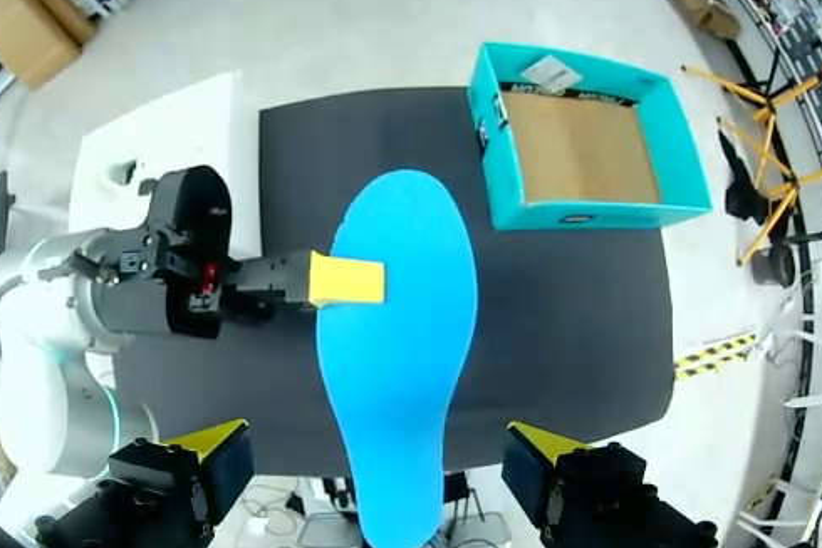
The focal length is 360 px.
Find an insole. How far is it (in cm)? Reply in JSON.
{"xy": [400, 361], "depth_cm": 18.6}
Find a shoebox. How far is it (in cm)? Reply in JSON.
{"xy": [510, 160], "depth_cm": 43.2}
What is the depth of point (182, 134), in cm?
47.5
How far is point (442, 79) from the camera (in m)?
1.36
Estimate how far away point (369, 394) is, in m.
0.19
